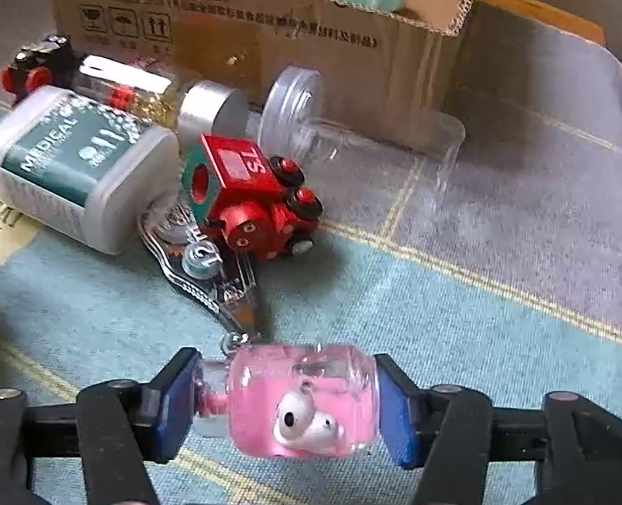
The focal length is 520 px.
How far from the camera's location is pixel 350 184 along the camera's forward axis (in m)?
0.27

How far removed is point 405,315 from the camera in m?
0.23

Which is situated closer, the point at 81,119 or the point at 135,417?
the point at 135,417

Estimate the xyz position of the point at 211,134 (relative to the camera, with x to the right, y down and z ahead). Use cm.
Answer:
(-4.6, -5.5, 24.2)

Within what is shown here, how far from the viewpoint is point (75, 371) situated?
195 mm

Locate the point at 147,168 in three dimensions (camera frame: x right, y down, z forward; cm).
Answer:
(-7.1, -3.7, 22.3)

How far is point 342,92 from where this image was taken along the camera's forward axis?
268 mm

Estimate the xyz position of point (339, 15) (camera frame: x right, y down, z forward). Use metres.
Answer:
(0.014, -0.112, 0.235)

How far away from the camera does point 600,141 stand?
317mm

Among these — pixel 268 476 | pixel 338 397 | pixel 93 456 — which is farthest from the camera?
pixel 268 476

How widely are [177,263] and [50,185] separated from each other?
2.57 inches

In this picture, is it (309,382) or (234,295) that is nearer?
(309,382)

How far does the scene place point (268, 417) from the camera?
118 millimetres

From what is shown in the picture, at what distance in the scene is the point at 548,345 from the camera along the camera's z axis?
21.9 centimetres

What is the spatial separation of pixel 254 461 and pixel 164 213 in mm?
115

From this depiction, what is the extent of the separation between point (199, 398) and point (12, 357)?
0.399ft

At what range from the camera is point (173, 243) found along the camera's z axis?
22.8cm

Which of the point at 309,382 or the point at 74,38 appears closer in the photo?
the point at 309,382

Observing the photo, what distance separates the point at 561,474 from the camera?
6.6cm

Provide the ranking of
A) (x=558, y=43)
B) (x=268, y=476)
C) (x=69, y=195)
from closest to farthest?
1. (x=268, y=476)
2. (x=69, y=195)
3. (x=558, y=43)

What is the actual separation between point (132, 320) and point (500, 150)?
223 mm

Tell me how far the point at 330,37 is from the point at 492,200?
120 millimetres

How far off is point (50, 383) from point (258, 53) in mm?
192
